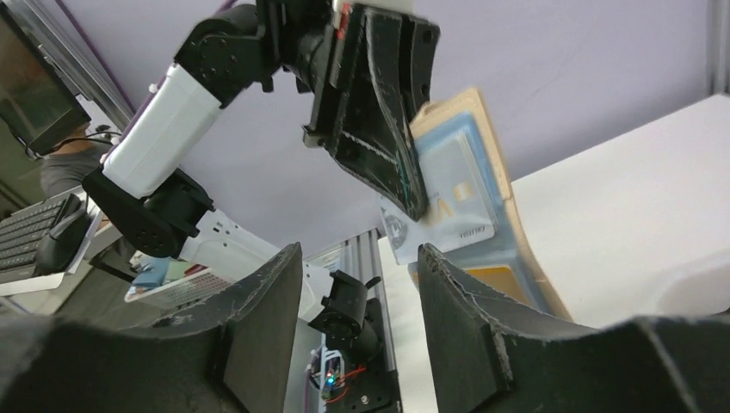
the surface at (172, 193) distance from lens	45 centimeters
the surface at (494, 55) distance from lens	66 centimeters
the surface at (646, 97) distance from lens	71 centimeters
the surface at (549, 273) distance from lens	55 centimeters
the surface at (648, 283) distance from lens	48 centimeters
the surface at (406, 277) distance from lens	69 centimeters
